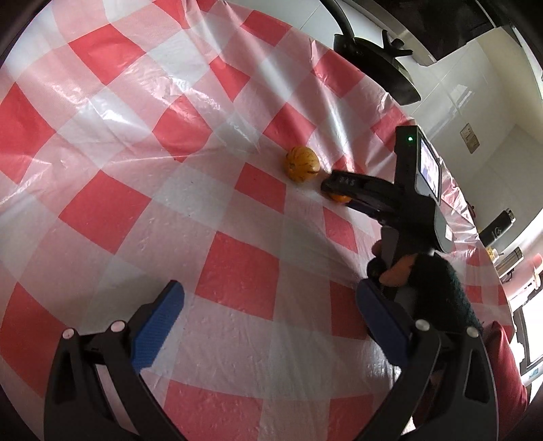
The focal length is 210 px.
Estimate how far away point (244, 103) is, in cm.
23.3
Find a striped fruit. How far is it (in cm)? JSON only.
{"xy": [302, 164], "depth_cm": 24.2}
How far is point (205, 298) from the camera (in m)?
0.120
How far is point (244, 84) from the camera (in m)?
0.223
